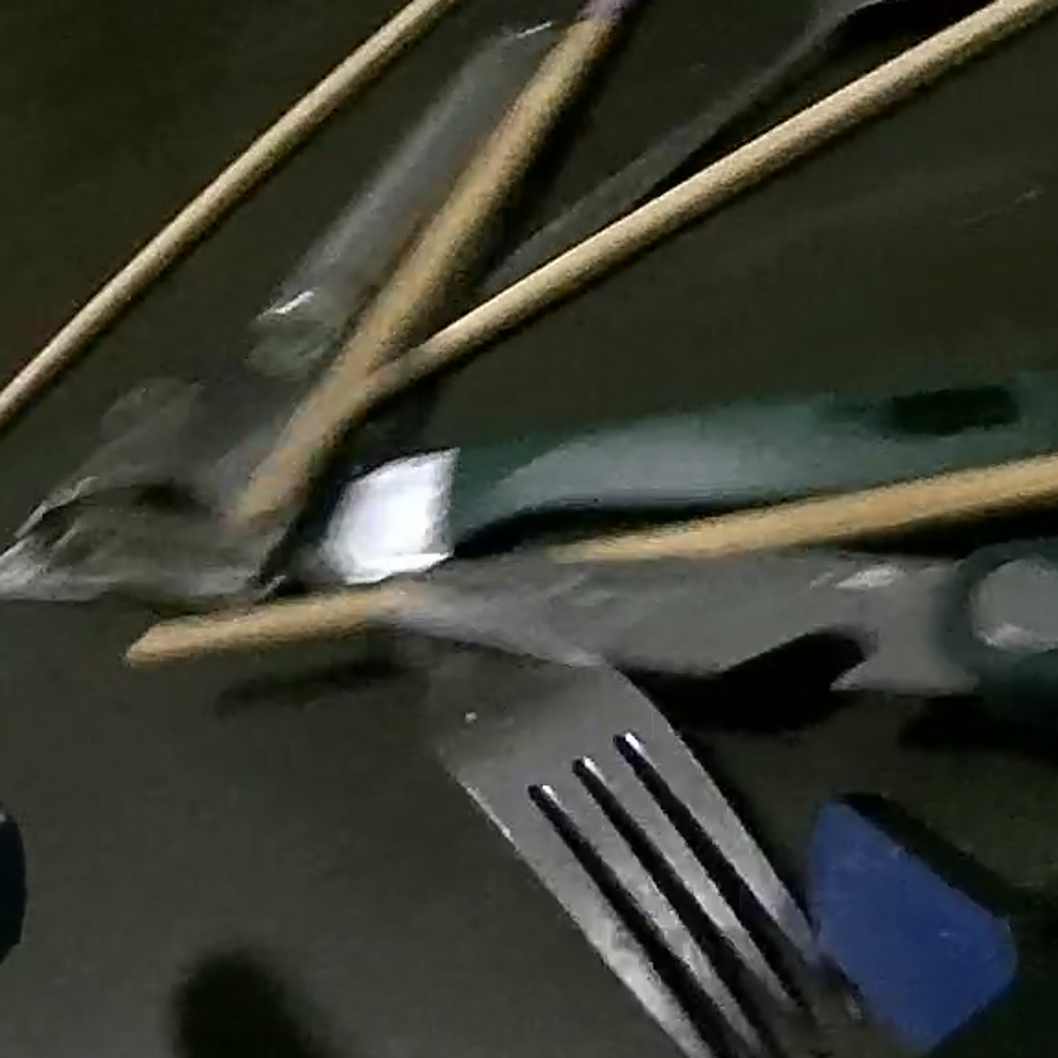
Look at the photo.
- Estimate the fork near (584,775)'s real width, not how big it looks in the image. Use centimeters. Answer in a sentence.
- The true width of the fork near (584,775) is 2.6 cm.
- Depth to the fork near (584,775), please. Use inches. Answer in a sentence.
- Along the camera's viewing axis, the fork near (584,775) is 7.1 in out.
